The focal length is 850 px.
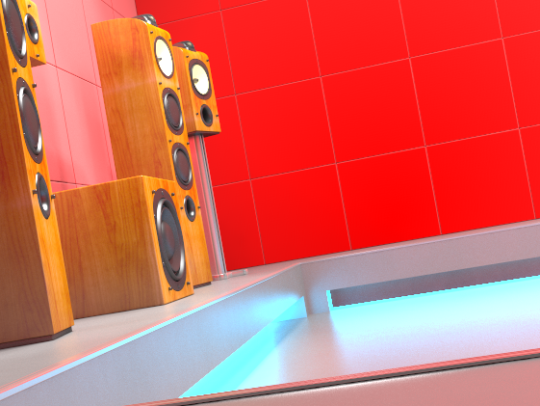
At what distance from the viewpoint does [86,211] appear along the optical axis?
234 centimetres

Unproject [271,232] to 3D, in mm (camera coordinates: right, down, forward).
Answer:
(10, 172, 4927)

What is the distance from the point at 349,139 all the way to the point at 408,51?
578mm

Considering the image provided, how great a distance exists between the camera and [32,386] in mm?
1022

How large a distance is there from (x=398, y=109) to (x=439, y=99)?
0.23 meters

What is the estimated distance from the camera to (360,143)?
487 centimetres

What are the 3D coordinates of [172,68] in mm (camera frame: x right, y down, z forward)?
(-373, -512, 3271)

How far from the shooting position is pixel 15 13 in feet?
5.89

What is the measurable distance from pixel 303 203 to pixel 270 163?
1.00 ft

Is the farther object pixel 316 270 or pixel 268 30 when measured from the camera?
pixel 268 30

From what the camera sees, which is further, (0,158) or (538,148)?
(538,148)

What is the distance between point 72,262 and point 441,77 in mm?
3007

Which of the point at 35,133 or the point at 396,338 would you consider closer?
the point at 35,133

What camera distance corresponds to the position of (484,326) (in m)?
2.69

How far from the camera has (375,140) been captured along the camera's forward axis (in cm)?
485

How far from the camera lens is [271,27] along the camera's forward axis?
4.95 meters

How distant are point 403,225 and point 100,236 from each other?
277cm

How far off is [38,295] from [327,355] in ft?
3.86

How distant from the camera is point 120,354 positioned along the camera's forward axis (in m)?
1.36

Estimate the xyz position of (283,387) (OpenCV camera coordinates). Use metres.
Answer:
(0.01, 0.14, 0.67)

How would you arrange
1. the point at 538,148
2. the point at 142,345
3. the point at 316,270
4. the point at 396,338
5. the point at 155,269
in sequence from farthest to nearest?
the point at 538,148, the point at 316,270, the point at 396,338, the point at 155,269, the point at 142,345

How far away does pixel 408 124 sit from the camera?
4834mm

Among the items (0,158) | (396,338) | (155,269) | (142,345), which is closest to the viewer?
(142,345)
